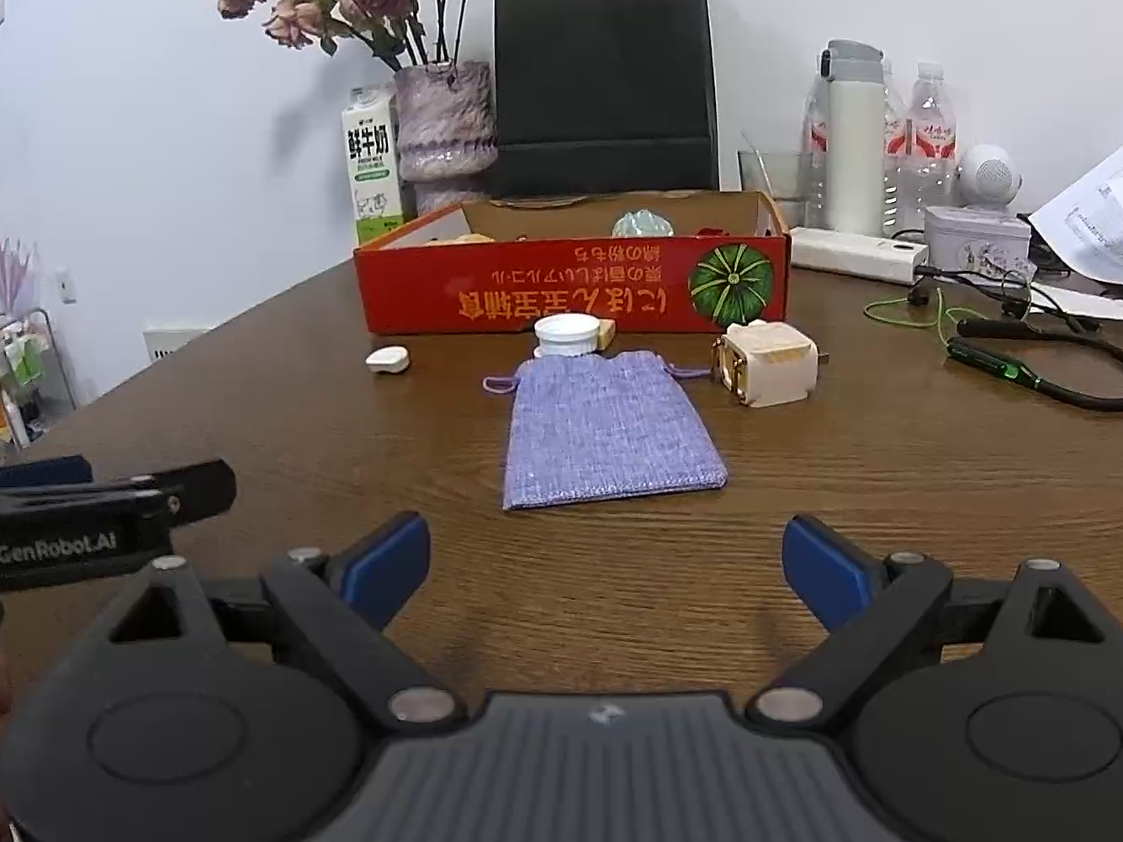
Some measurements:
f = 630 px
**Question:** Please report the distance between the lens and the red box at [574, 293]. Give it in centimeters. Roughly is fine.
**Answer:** 44 cm

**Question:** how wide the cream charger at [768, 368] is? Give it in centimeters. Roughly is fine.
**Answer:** 6 cm

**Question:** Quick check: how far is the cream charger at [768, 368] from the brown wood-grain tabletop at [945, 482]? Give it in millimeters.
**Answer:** 112 mm

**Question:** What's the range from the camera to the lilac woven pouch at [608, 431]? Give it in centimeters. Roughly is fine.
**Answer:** 31 cm

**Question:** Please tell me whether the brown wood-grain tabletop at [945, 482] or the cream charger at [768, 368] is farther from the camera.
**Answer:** The cream charger

